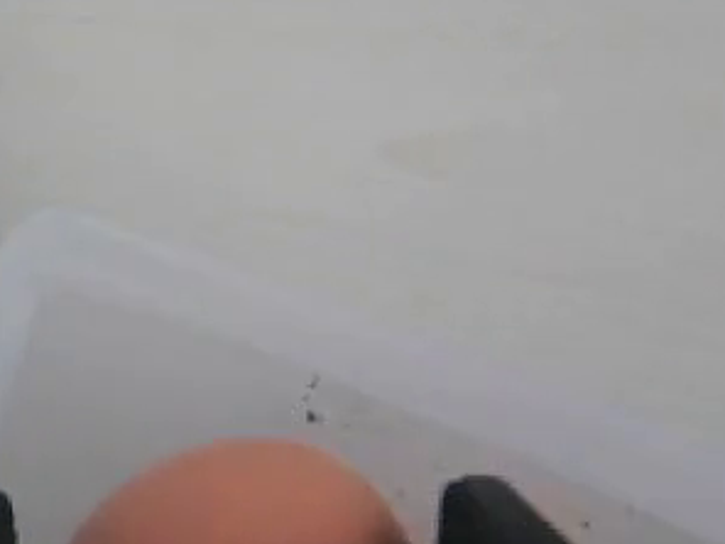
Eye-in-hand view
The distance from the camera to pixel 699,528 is 0.15m.
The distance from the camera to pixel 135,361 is 0.19m.
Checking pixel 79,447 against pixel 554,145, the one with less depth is pixel 554,145.
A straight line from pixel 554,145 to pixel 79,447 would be 0.09m long.
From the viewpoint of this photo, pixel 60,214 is 0.20m away.
